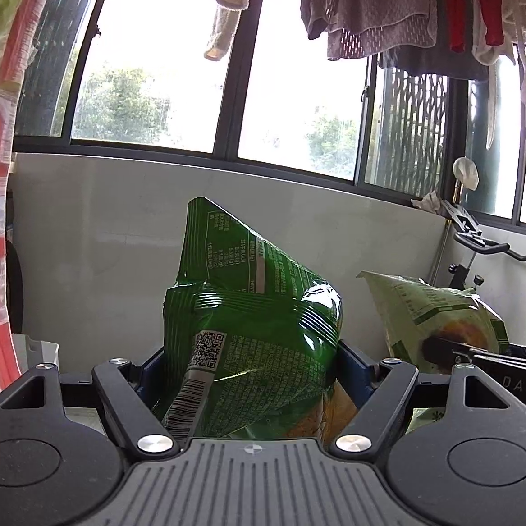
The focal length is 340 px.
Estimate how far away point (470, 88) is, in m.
1.731
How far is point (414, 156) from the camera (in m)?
1.891
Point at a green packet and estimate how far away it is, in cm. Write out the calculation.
Pixel: (261, 354)
Endpoints: (185, 364), (328, 369)
Size in the image = √((328 − 185)² + (369 − 364)²) = 143 px
True size ≈ 5.1 cm
Depth = focal length × true size ÷ size in the image = 340 × 5.1 ÷ 143 = 12.1 cm
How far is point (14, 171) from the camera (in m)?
1.065
